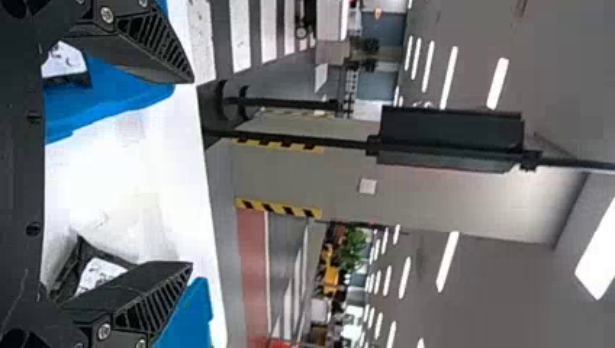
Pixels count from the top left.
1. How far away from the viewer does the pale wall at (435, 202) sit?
250.5 cm
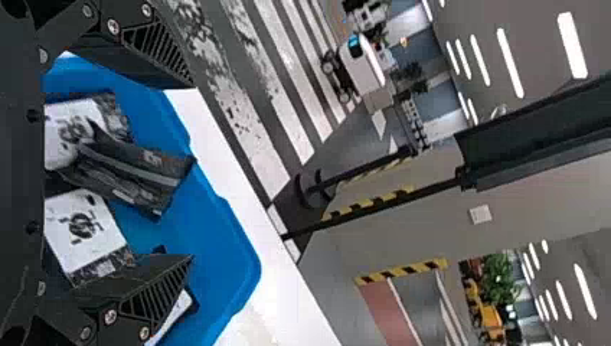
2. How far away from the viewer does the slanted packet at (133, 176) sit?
32.0 cm
